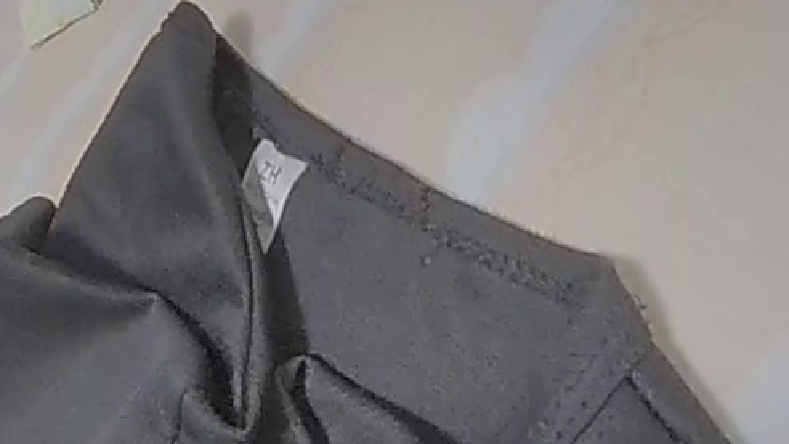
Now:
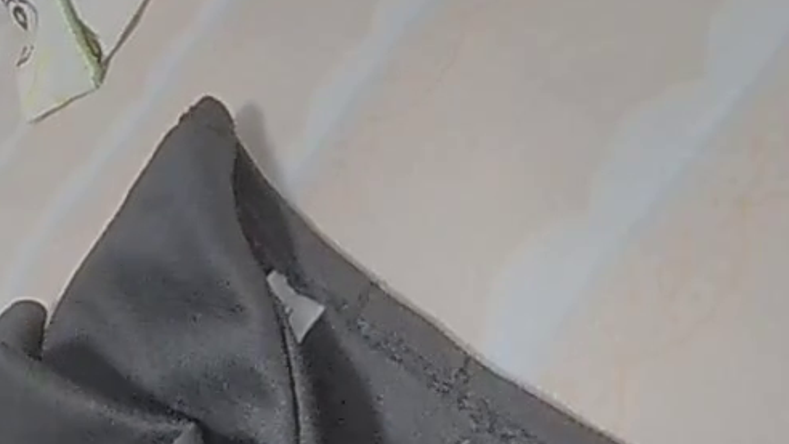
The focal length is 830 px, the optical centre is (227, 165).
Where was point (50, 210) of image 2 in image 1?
[55, 120]
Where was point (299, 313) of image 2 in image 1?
[282, 178]
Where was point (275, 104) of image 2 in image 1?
[259, 6]
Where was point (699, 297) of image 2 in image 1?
[616, 120]
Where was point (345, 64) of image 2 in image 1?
out of view
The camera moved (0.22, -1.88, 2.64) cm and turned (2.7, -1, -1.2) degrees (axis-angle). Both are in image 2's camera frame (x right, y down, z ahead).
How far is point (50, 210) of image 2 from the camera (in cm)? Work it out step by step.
Match in image 1: (55, 120)
Lens distortion: small
Without the rotation = (55, 120) rotated by (-2.7, 1, 1.2) degrees = (71, 156)
Shift in y = 156 - 210 = -54 px
Pixels from centre = 156 - 165 = -9 px
Depth = (focal length * move down - pixels from centre * move ahead) / shift = (830 * (-1.88) - (-9) * 2.64) / (-54) = (-1560.4 - (-23.76)) / (-54) = -1536.64 / (-54) = 28.5 cm
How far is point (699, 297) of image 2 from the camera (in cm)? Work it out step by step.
Match in image 1: (616, 120)
Lens distortion: too large to triangulate
Depth by eye ≈ 10.9 cm
